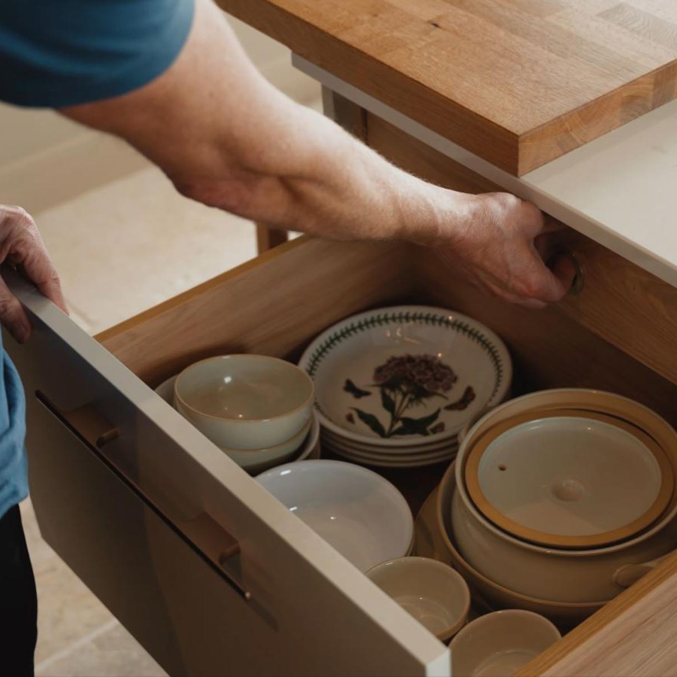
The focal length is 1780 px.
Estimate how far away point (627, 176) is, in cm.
157.9
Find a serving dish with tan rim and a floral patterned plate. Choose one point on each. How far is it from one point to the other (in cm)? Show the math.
Serving dish with tan rim: at (488, 589), depth ~ 169.2 cm
Floral patterned plate: at (404, 374), depth ~ 195.8 cm
Gap across the image ~ 21.1 cm
Depth gap = 195.8 - 169.2 = 26.6 cm
Total distance = sqrt(gap across the image**2 + depth gap**2) = sqrt(21.1**2 + 26.6**2) = 34.0 cm
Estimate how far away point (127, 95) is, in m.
1.240
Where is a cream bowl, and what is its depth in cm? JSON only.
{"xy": [555, 562], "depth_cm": 163.9}
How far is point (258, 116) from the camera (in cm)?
133.6
